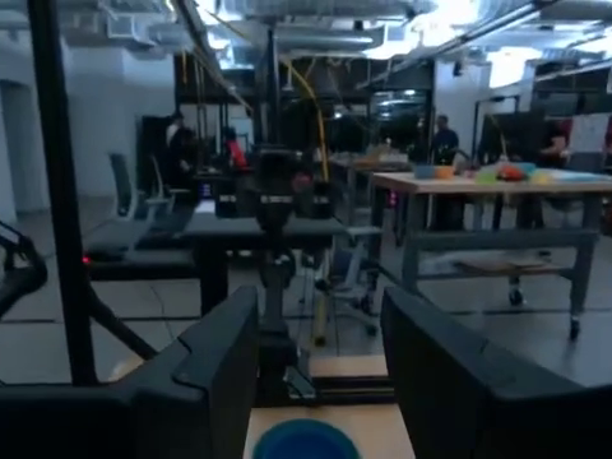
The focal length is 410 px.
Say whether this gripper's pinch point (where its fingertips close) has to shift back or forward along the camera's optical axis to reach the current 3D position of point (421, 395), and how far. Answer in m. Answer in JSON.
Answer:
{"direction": "back", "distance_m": 0.029}

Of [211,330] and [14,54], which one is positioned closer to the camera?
[211,330]

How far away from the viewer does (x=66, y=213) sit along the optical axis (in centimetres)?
66.9

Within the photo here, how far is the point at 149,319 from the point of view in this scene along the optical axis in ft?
9.635

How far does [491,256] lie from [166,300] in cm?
248.3

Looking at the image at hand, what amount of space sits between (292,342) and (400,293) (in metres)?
0.746

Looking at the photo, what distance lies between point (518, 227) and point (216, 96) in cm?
373.0

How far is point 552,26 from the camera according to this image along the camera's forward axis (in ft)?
17.854

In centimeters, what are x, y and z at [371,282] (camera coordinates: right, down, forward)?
(43.6, 35.7, 282.6)

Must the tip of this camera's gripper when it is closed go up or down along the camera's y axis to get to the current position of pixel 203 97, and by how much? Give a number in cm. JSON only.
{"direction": "up", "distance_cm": 164.5}

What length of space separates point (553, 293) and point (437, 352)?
4.117m

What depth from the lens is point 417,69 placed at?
5.422 meters

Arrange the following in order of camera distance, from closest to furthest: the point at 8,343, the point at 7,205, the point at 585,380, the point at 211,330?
the point at 211,330 → the point at 585,380 → the point at 8,343 → the point at 7,205

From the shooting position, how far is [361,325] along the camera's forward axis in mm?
2758

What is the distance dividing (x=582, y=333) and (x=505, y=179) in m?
1.284

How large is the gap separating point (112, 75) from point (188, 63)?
98.6 cm

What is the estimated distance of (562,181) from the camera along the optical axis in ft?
8.299

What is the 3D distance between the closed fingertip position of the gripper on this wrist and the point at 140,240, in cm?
119.2

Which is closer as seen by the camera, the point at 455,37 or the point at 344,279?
the point at 344,279

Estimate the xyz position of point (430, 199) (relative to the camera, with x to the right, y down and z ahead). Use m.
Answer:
(0.732, -0.178, 2.519)

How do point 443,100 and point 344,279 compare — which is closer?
point 344,279

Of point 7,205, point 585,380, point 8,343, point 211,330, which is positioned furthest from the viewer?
point 7,205

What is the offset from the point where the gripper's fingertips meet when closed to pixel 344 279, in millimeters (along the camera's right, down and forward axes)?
(231, 290, 2455)

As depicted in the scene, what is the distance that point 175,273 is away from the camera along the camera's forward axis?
110.9cm

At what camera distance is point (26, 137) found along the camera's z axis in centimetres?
542.6

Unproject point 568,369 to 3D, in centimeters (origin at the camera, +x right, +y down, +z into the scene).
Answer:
(149.8, 80.2, 246.7)

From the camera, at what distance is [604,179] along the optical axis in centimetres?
265.8
